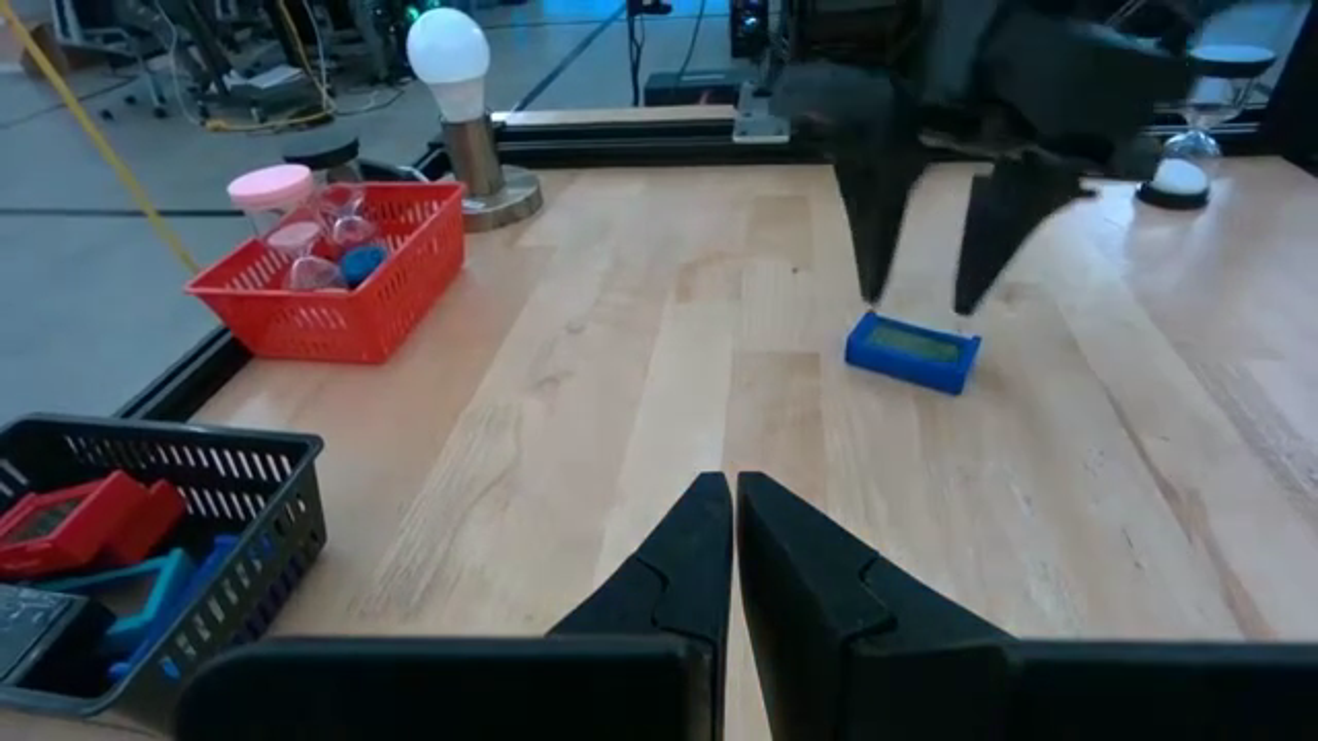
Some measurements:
Please estimate the real-world length of the rectangle, taking its longest visible dimension.
A) 6.3 centimeters
B) 1.3 centimeters
C) 2.9 centimeters
D) 0.6 centimeters
A
